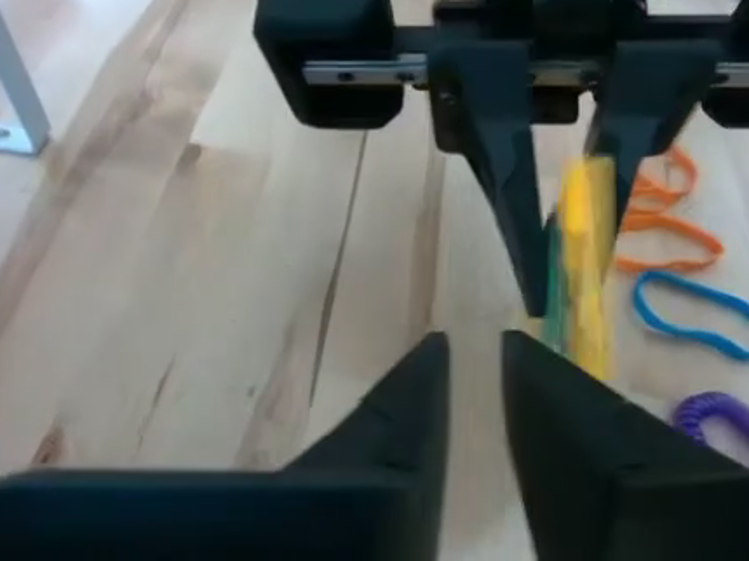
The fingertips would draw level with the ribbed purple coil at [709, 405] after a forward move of 0.107 m.
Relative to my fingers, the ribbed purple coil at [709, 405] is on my right.
